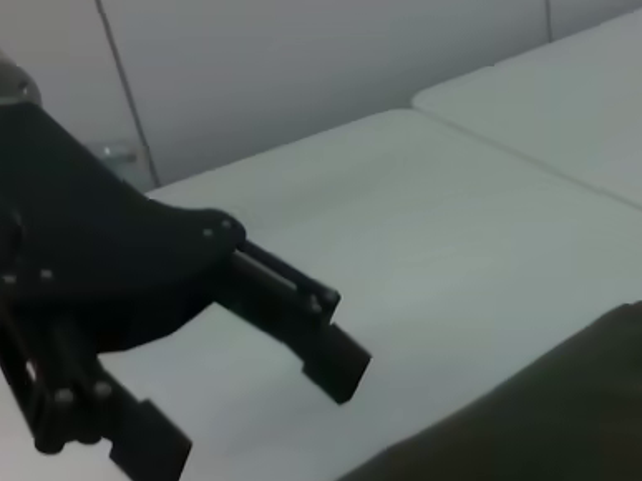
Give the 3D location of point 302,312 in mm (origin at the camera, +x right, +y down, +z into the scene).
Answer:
(-7, 26, 360)

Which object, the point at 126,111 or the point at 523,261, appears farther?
the point at 126,111

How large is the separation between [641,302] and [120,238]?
282 millimetres

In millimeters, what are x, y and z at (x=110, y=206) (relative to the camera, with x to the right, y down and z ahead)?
(-70, -11, 345)

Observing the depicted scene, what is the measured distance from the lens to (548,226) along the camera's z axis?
1.953 feet

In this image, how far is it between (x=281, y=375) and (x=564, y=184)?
241 millimetres

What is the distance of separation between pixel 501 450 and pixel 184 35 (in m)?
0.503

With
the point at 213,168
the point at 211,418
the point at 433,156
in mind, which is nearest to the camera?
the point at 211,418

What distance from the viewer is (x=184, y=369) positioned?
0.543 m

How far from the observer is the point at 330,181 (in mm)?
727

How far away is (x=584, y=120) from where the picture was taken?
728 mm

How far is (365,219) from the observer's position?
0.657 meters

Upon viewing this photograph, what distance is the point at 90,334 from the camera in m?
0.326

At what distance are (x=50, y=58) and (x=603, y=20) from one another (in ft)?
1.662

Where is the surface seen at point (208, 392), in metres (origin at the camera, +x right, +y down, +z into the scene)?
(-0.057, 0.078, 0.518)

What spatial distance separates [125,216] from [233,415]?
0.582 ft

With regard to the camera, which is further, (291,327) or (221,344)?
(221,344)

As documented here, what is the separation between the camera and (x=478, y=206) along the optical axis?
63.9cm

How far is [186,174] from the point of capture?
0.856m

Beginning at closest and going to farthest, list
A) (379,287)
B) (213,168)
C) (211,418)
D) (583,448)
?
(583,448)
(211,418)
(379,287)
(213,168)

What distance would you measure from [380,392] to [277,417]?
0.051 meters

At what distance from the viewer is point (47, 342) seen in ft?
1.024

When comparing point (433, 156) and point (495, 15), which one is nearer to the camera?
point (433, 156)
